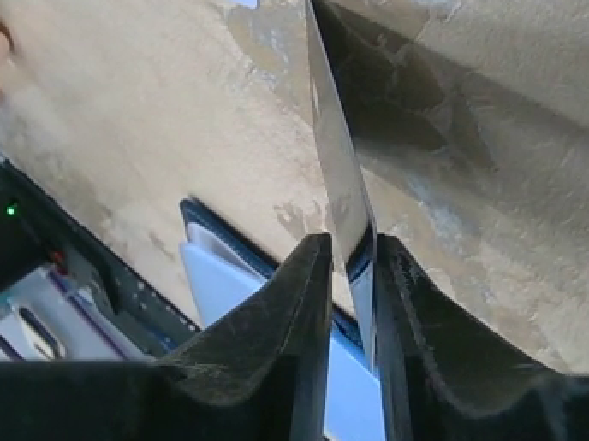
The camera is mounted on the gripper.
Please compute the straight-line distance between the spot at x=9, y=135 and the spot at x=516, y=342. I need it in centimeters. I get 41 centimeters.
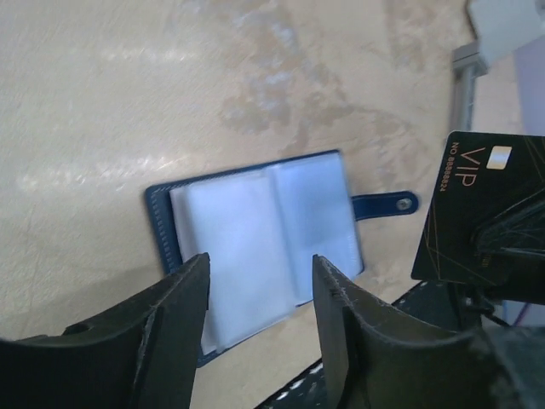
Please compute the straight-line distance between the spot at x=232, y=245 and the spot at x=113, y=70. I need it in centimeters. I get 11 centimeters.
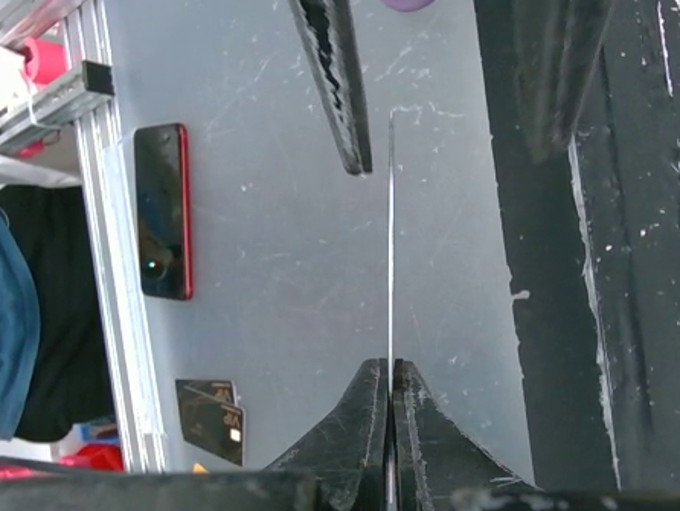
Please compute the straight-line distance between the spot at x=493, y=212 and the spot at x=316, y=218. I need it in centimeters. I get 14 centimeters.
